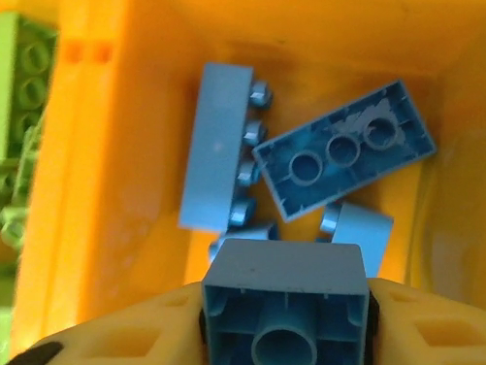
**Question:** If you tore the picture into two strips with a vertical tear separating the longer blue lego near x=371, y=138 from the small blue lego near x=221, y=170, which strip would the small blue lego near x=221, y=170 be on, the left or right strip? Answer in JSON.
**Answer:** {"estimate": "left"}

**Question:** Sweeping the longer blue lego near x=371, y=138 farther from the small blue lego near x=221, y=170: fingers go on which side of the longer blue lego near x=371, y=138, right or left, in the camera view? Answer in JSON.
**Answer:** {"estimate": "left"}

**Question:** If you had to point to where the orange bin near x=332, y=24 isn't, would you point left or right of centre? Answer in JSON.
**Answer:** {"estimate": "left"}

